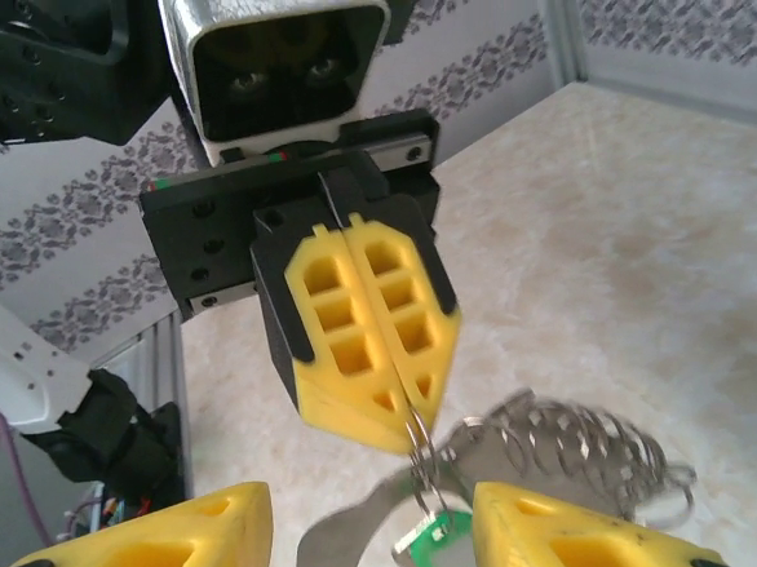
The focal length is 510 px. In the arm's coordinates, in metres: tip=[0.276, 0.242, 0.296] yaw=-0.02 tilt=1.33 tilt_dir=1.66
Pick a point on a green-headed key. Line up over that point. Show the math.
Green-headed key: pixel (441, 559)
Where the gripper would land: below the picture
Offset right in the picture: about -0.005 m
Offset up in the picture: about 0.014 m
Picture right, in the arm's axes = (cos(yaw), sin(yaw)) = (cos(-0.02), sin(-0.02)) = (1.000, -0.020)
Picture up, in the arm's axes = (-sin(yaw), cos(yaw)) = (0.020, 1.000)
Move = offset right * picture right + offset up * picture up = -0.005 * (1.000, -0.020) + 0.014 * (0.020, 1.000) = (-0.005, 0.014) m
New position = tip + move = (0.276, 0.242) + (-0.005, 0.014) = (0.271, 0.256) m
Distance to move = sqrt((-0.005)^2 + 0.014^2) = 0.015 m
Lined up before moving (within 0.02 m)? 0.015 < 0.02, so yes
